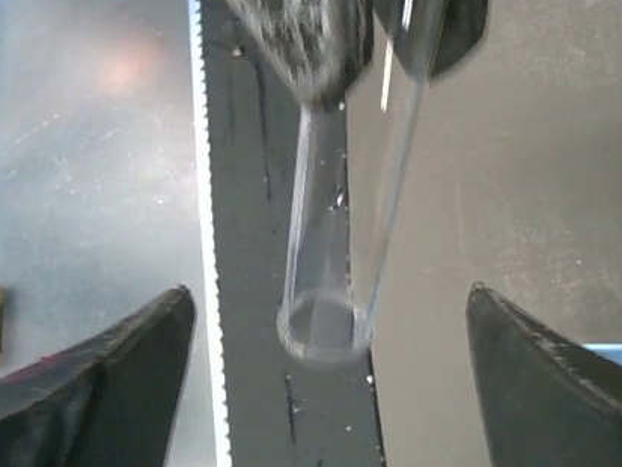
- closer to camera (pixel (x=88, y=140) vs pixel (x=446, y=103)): pixel (x=446, y=103)
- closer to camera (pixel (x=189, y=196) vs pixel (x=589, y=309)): pixel (x=589, y=309)
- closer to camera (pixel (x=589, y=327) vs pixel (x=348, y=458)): pixel (x=589, y=327)
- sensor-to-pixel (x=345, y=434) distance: 14.3 in
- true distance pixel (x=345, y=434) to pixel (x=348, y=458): 0.6 in
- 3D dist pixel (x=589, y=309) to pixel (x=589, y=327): 0.4 in
